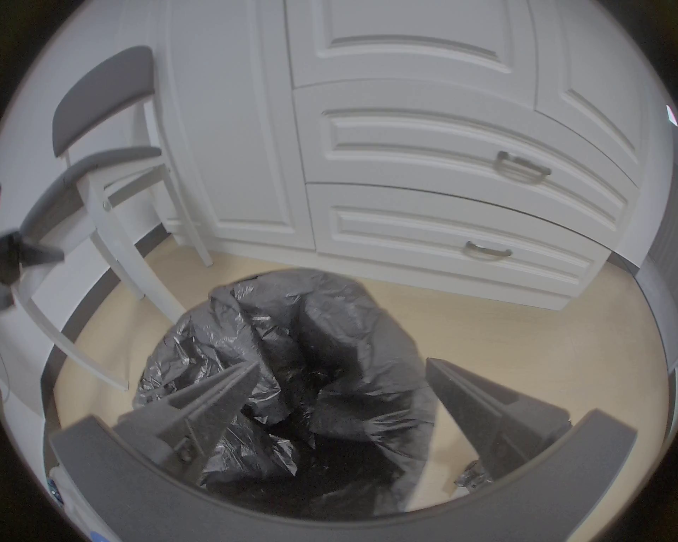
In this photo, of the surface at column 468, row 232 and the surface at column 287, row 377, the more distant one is the surface at column 468, row 232.
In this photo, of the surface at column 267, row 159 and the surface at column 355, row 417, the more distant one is the surface at column 267, row 159.
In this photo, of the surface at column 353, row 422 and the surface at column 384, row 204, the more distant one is the surface at column 384, row 204.
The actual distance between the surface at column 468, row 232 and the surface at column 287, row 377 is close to 39 centimeters.
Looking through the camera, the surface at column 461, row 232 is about 32 centimeters away.
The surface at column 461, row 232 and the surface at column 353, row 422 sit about 37 centimeters from each other.
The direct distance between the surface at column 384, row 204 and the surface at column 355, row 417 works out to 34 centimeters.
